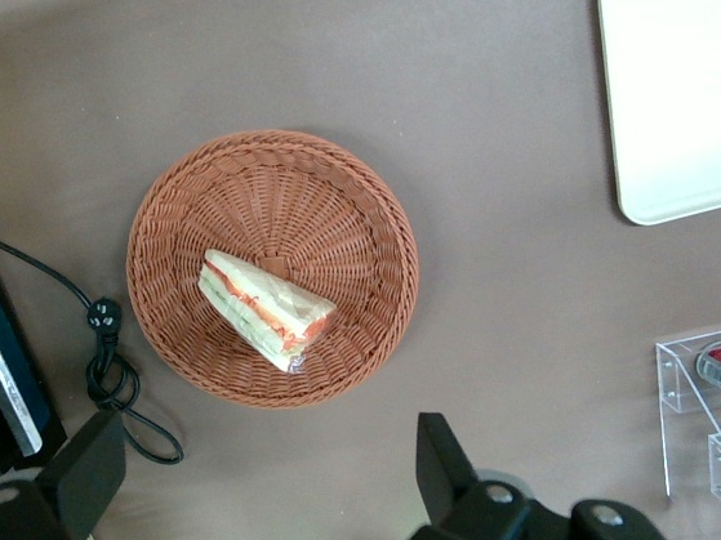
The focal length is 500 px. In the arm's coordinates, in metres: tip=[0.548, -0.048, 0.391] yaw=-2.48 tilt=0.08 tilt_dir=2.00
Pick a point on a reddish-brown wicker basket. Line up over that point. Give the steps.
Reddish-brown wicker basket: at (186, 201)
Going straight down, the gripper lands at: (304, 224)
Offset right in the picture ≈ -0.119 m
Offset up in the picture ≈ 0.026 m
Picture right, in the arm's axes = (cos(yaw), sin(yaw)) = (cos(-2.48), sin(-2.48)) = (-0.789, -0.614)
Picture up, in the arm's axes = (-sin(yaw), cos(yaw)) = (0.614, -0.789)
Move = offset right · picture right + offset up · picture up = -0.119 · (-0.789, -0.614) + 0.026 · (0.614, -0.789) = (0.110, 0.053) m
Target = tip + move = (0.548, -0.048) + (0.110, 0.053) = (0.658, 0.005) m
Length of the move = √(0.110² + 0.053²) = 0.122 m
Already lined up (within 0.02 m)? 0.122 ≥ 0.02, so no
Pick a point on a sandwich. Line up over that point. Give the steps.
Sandwich: at (265, 307)
Going straight down, the gripper lands at: (304, 224)
Offset right in the picture ≈ -0.034 m
Offset up in the picture ≈ -0.063 m
Picture right, in the arm's axes = (cos(yaw), sin(yaw)) = (cos(-2.48), sin(-2.48)) = (-0.789, -0.614)
Picture up, in the arm's axes = (-sin(yaw), cos(yaw)) = (0.614, -0.789)
Move = offset right · picture right + offset up · picture up = -0.034 · (-0.789, -0.614) + (-0.063) · (0.614, -0.789) = (-0.012, 0.071) m
Target = tip + move = (0.548, -0.048) + (-0.012, 0.071) = (0.536, 0.023) m
Length of the move = √((-0.012)² + 0.071²) = 0.072 m
Already lined up (within 0.02 m)? 0.072 ≥ 0.02, so no
